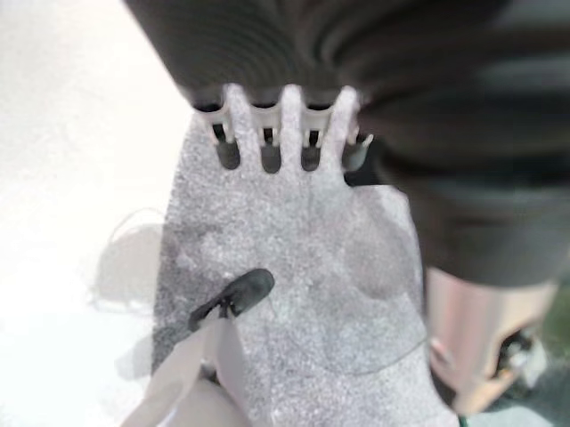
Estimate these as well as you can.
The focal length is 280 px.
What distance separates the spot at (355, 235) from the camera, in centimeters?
Depth: 69.9 centimeters.

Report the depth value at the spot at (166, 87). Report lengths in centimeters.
Somewhere near 60.7 centimeters.

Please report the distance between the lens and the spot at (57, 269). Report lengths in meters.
The camera is 0.521 meters from the spot at (57, 269).

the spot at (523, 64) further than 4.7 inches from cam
nope

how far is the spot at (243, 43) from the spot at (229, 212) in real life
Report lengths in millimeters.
I get 566 millimeters.

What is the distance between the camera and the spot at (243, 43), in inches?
2.4 inches, roughly.

